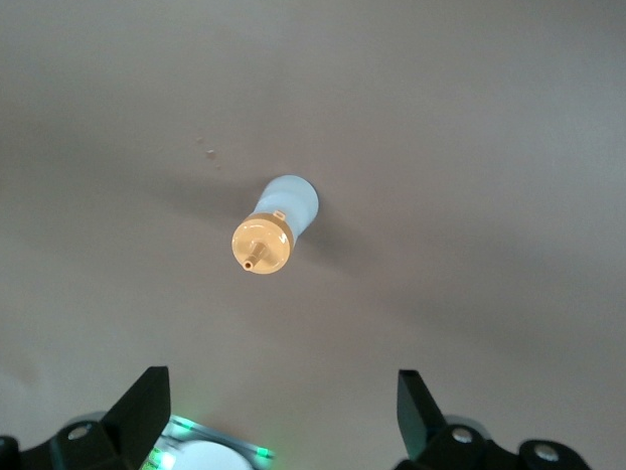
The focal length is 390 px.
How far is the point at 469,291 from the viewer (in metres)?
0.51

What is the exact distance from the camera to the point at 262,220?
0.34 m

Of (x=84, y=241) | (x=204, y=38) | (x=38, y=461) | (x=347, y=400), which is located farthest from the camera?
(x=347, y=400)

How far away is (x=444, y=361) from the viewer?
0.55m

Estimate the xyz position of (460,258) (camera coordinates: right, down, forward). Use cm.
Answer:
(18.6, 2.9, 49.2)

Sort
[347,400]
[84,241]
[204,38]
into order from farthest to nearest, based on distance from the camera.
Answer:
[347,400], [84,241], [204,38]

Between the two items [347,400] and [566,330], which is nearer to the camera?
[566,330]

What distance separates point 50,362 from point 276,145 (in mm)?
527

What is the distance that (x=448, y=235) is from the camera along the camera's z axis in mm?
484

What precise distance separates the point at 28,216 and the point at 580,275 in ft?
2.44

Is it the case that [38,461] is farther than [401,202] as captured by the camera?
No

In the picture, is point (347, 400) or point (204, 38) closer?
point (204, 38)

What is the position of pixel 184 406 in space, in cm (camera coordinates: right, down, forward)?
(-21.0, 28.0, 63.2)

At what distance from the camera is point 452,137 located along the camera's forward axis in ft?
1.46

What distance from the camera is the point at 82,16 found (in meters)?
0.45

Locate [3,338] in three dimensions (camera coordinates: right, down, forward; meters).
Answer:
(-0.505, 0.169, 0.628)

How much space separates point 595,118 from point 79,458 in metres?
0.52

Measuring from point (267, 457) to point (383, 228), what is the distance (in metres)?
0.44

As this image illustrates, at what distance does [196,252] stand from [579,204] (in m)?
0.48

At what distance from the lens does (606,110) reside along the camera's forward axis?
1.371 feet

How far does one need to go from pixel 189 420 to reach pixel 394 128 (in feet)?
1.83

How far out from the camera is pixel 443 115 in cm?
43.9

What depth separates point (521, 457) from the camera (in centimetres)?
9.7
